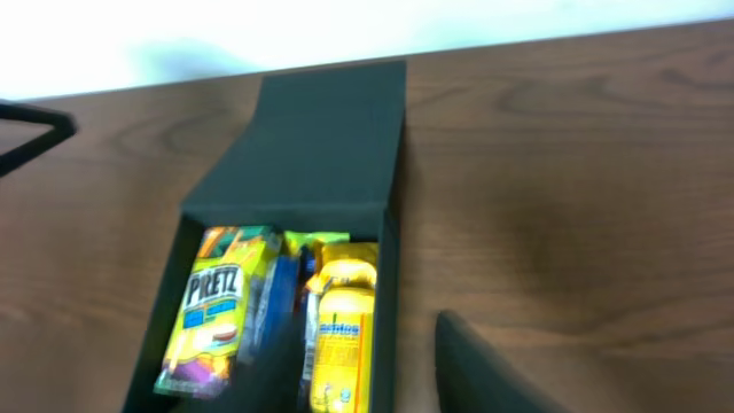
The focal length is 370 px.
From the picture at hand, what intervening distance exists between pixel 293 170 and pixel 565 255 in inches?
10.40

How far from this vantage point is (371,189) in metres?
0.320

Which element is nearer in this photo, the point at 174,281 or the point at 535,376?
the point at 535,376

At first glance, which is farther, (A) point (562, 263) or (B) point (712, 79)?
(B) point (712, 79)

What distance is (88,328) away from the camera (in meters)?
0.407

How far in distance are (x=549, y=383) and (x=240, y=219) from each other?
0.983ft

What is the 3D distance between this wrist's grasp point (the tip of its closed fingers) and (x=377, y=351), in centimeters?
19.2

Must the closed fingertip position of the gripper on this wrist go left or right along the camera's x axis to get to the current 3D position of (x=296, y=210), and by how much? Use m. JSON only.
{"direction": "left", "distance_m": 0.058}

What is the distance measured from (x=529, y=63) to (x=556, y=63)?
29mm

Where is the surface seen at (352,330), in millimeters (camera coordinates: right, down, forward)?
(-9, 97, 287)

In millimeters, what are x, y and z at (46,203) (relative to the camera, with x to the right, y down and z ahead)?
(-437, -2, 507)

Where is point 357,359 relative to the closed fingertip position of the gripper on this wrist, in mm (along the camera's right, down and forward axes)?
(-5, 81, 183)

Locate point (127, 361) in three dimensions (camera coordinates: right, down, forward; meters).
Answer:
(-0.243, 0.162, 0.380)

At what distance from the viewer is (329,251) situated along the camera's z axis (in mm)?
336

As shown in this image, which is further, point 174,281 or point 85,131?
point 85,131

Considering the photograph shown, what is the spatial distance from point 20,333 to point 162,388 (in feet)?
0.838

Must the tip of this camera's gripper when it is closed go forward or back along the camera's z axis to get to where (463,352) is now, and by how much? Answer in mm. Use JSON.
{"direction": "back", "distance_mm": 25}

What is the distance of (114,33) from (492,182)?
1.746 ft

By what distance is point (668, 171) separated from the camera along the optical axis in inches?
13.52

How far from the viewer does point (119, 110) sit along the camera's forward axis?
0.560 meters

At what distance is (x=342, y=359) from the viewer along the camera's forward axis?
10.98 inches

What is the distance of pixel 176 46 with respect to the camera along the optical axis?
0.512 meters

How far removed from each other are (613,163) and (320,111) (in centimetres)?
32.4

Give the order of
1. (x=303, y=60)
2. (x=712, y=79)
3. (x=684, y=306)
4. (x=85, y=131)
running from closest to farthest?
(x=684, y=306) → (x=712, y=79) → (x=303, y=60) → (x=85, y=131)

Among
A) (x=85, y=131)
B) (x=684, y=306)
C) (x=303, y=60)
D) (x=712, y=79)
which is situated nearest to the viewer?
(x=684, y=306)

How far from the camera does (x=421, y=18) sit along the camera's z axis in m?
0.447

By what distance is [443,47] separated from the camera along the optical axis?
18.76 inches
